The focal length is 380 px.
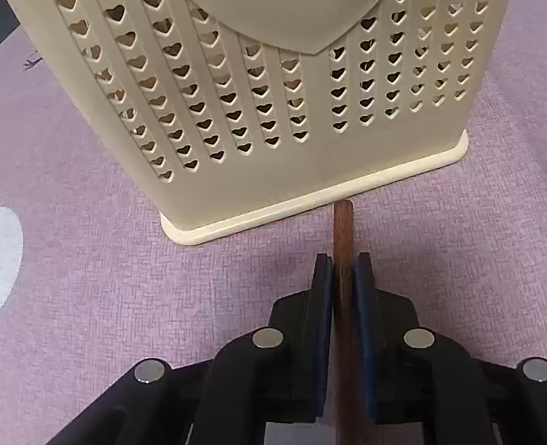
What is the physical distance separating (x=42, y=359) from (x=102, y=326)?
3.6 cm

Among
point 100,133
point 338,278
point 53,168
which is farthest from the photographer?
point 53,168

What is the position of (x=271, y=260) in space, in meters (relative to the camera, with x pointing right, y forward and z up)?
(-0.001, 0.140, -0.014)

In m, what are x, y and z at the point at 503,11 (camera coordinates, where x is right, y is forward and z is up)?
(0.066, 0.085, 0.061)

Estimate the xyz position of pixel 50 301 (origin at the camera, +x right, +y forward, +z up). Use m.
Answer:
(-0.100, 0.148, -0.038)

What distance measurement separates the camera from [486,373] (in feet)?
0.227

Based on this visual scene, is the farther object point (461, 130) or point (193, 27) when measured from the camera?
point (461, 130)

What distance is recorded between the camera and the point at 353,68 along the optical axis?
0.096 metres

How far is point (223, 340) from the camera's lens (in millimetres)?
128

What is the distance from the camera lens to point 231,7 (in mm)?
72

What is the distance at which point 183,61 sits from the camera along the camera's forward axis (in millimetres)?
83

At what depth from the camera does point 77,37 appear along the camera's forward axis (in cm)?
6.9

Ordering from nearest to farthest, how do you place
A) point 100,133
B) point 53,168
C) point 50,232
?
point 100,133, point 50,232, point 53,168

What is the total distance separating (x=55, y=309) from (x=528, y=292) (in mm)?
187

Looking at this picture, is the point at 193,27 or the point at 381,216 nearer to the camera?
the point at 193,27

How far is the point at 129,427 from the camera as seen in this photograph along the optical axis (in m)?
0.061

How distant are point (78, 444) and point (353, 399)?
0.083m

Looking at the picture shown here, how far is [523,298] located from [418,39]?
9.5cm

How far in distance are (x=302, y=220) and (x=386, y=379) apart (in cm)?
8.2

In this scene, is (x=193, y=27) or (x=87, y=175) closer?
(x=193, y=27)

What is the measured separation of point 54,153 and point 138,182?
0.116m

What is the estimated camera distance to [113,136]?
9.9 cm

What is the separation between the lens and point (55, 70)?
0.253ft
